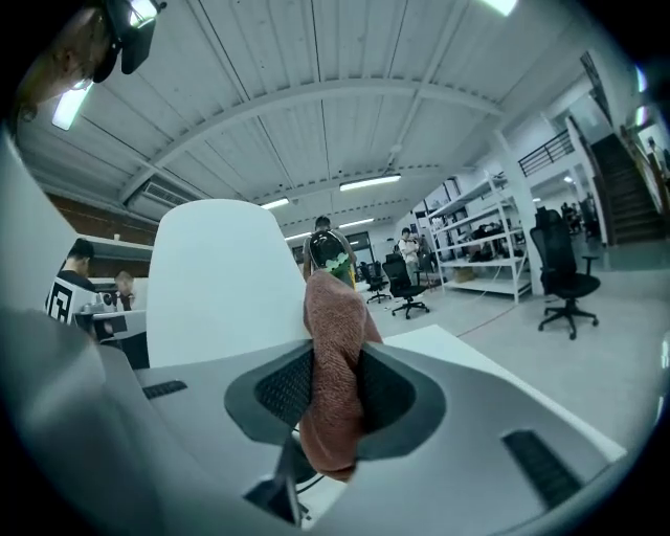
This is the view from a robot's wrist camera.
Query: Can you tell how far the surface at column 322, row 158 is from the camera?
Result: 236.6 cm
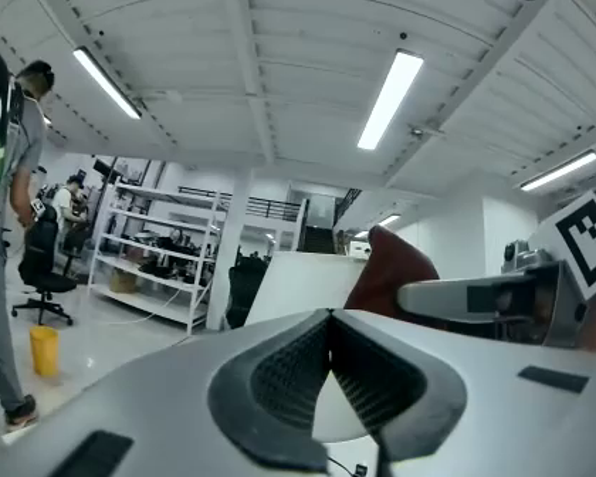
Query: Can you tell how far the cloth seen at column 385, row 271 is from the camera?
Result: 16.6 cm
